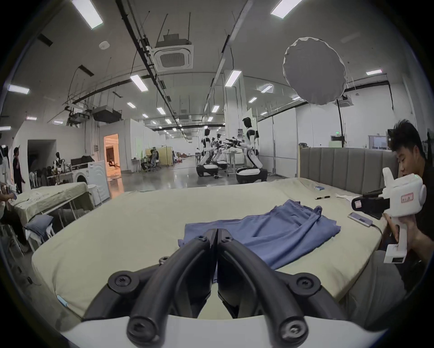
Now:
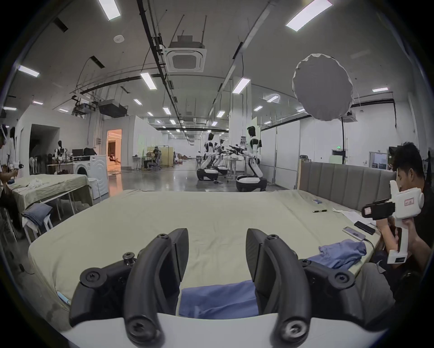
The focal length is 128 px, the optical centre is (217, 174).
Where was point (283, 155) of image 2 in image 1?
[281, 145]
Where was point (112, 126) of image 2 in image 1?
[108, 131]
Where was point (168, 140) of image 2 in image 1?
[165, 139]
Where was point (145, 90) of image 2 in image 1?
[136, 93]
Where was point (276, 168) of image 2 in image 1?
[275, 158]
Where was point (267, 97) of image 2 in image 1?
[260, 87]
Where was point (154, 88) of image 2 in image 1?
[146, 89]
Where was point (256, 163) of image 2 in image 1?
[255, 154]
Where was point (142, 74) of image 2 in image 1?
[131, 77]
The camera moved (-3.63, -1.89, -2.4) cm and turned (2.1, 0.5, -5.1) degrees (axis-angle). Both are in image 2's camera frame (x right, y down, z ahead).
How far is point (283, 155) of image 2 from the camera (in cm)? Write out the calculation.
Same point in image 1: (281, 145)
Lens distortion: too large to triangulate
Depth ≈ 324.7 cm
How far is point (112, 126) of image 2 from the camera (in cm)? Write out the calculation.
Same point in image 1: (108, 131)
Lens distortion: too large to triangulate
Depth ≈ 547.7 cm
